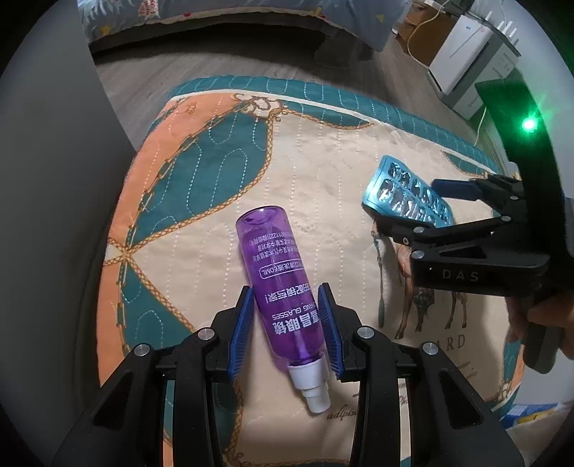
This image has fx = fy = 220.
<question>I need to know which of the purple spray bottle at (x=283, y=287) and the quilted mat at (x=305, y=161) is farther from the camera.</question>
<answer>Depth comparison of the purple spray bottle at (x=283, y=287) and the quilted mat at (x=305, y=161): the farther is the quilted mat.</answer>
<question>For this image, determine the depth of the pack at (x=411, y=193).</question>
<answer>Seen from the camera, the pack at (x=411, y=193) lies at a depth of 6.7 inches.</answer>
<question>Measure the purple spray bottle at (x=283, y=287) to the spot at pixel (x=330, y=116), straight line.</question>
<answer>The estimated distance from the spot at pixel (x=330, y=116) to the purple spray bottle at (x=283, y=287) is 6.4 inches.</answer>
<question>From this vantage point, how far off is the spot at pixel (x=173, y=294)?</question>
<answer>The camera is separated from the spot at pixel (x=173, y=294) by 4.8 inches.</answer>
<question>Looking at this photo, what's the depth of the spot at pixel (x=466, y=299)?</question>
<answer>The spot at pixel (x=466, y=299) is at a depth of 6.2 inches.</answer>
